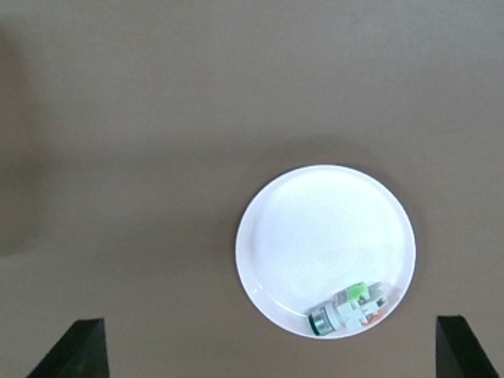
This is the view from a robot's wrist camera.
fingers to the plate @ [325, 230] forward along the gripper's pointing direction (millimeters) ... 413
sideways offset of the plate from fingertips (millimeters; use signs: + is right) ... 33
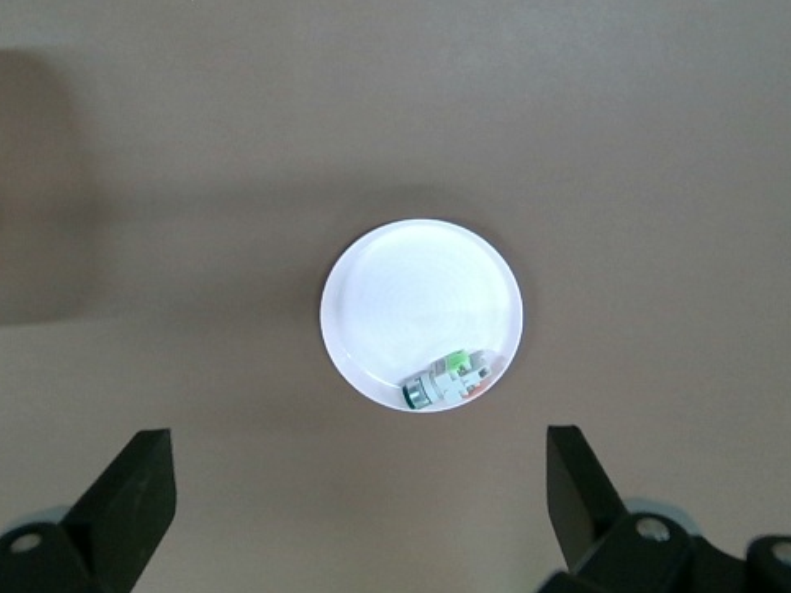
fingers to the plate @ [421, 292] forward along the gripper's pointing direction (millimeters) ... 419
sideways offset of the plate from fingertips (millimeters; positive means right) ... 33
